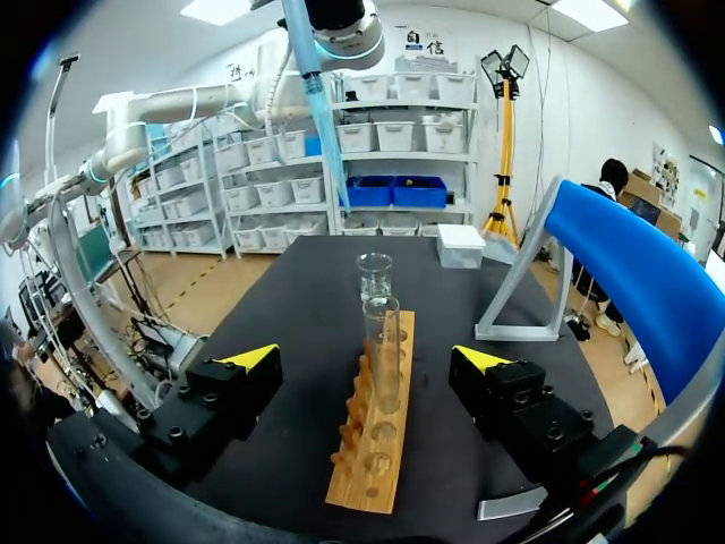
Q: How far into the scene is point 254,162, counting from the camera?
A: approx. 1.86 metres
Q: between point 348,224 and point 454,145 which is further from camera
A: point 348,224
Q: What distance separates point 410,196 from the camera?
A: approx. 1.72 metres
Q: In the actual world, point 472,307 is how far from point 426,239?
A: approx. 0.32 metres
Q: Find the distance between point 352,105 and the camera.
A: approx. 1.49 metres
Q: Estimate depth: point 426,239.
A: approx. 0.70 metres
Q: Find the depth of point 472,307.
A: approx. 0.42 metres
